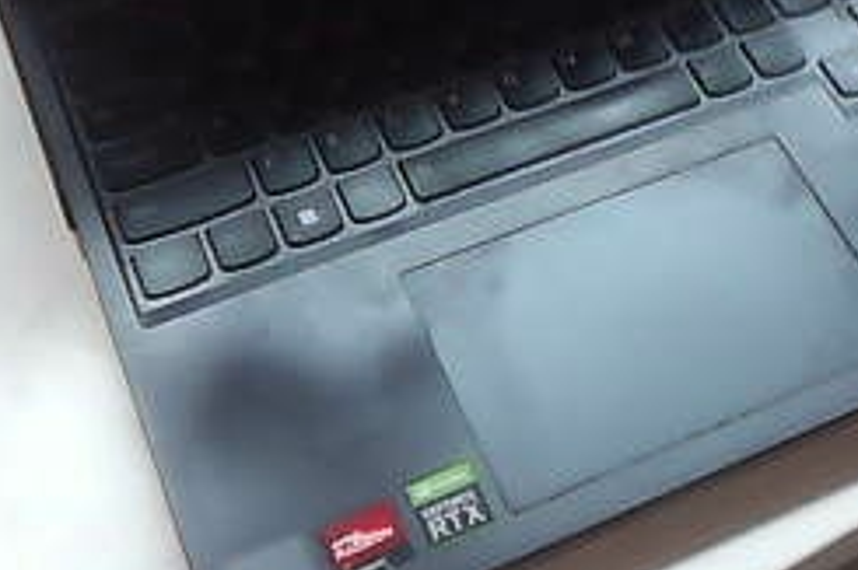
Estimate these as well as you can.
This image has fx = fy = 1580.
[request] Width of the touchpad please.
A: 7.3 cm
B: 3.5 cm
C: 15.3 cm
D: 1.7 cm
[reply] A
